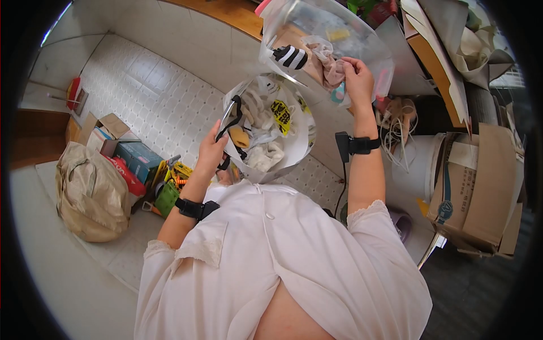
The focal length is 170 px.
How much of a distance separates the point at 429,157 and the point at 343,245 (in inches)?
19.09

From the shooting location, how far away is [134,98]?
42.22 inches

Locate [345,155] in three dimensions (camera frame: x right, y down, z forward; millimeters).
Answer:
(166, -35, 385)

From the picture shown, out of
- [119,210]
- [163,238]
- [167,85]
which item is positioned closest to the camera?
[163,238]

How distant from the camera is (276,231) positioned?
236 mm

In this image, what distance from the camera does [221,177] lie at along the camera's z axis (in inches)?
49.59

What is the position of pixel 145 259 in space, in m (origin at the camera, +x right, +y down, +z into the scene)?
(-0.253, 0.175, 0.236)

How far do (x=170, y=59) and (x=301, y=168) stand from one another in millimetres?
1501

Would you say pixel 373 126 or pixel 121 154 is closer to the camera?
pixel 373 126

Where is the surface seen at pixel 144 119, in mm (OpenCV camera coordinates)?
(-1110, -432, 1128)

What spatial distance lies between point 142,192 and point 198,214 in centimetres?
84.7

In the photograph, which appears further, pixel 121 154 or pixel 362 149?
pixel 121 154

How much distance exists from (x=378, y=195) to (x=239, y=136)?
499 mm

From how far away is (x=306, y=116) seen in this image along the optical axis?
0.630m

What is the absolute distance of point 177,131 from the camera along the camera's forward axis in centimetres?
121.3

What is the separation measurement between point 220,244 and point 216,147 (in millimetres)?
243

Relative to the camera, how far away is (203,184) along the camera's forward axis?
1.201 feet

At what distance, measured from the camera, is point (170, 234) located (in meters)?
0.306

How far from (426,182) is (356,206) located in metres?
0.332

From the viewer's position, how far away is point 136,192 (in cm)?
77.2

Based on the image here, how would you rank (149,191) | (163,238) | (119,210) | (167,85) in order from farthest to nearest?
(167,85) → (149,191) → (119,210) → (163,238)

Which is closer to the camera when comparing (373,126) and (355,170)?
(373,126)

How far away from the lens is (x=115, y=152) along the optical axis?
799 mm
